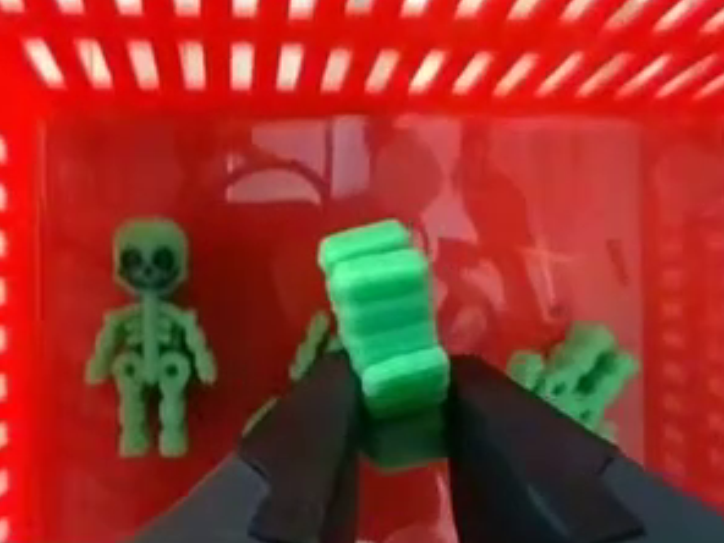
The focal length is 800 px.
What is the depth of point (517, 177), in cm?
13.8
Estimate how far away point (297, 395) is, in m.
0.09
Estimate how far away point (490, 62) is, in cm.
11.9
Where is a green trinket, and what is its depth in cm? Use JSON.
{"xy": [380, 321], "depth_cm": 9.0}
